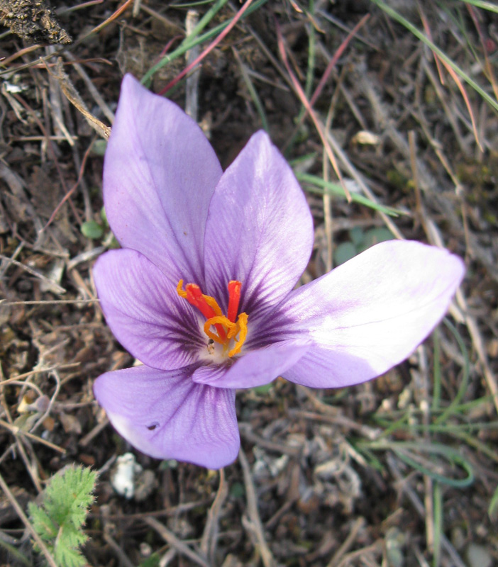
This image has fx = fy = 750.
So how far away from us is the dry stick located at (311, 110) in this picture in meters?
The dry stick located at (311, 110) sits about 0.172 m away.
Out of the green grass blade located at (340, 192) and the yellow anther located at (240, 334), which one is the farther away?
The green grass blade, it's more distant.
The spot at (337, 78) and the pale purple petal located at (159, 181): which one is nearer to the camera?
the pale purple petal located at (159, 181)
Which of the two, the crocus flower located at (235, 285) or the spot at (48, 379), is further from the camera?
That would be the spot at (48, 379).
